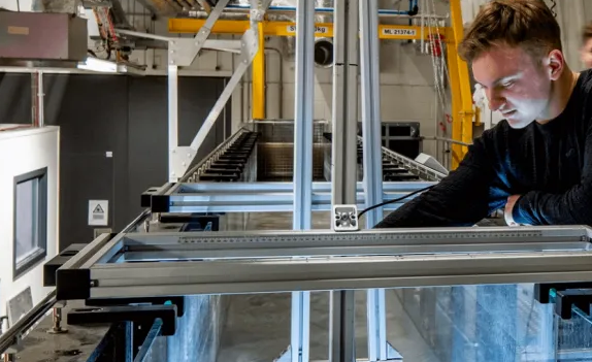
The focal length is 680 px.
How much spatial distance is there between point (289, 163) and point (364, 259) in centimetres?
364

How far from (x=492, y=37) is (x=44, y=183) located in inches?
178

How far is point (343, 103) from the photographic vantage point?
4.39ft

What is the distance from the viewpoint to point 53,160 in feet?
17.5

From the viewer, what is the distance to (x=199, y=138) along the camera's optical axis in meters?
3.56

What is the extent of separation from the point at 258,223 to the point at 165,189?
1.89m

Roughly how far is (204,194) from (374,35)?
0.67 m

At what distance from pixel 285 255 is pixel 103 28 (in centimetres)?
564

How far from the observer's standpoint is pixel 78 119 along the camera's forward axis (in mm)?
7563

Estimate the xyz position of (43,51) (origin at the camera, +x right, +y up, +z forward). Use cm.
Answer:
(-112, 58, 313)

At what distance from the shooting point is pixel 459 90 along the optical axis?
4.68 meters

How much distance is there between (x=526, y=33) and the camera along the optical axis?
1.19m

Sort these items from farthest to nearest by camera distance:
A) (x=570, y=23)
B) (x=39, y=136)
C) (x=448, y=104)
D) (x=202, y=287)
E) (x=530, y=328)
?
(x=448, y=104) > (x=39, y=136) > (x=570, y=23) > (x=530, y=328) > (x=202, y=287)

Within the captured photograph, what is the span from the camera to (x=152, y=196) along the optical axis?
1852 mm

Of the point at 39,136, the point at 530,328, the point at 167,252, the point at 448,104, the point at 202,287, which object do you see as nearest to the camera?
the point at 202,287

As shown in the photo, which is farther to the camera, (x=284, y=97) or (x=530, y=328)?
(x=284, y=97)

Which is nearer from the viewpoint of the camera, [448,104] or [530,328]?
[530,328]

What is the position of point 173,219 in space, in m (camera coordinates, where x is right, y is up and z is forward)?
(-0.32, -0.10, 1.80)

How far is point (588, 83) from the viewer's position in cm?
126

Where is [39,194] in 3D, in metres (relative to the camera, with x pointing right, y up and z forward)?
(-1.83, -0.10, 5.04)

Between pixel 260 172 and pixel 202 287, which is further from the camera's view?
pixel 260 172

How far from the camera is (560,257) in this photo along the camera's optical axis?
0.79 meters

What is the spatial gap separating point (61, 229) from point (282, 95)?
2788 millimetres
